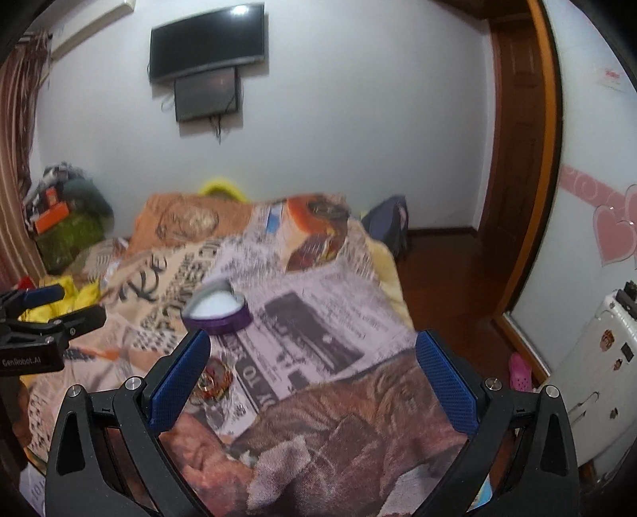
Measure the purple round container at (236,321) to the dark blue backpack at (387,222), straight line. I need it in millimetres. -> 1305 millimetres
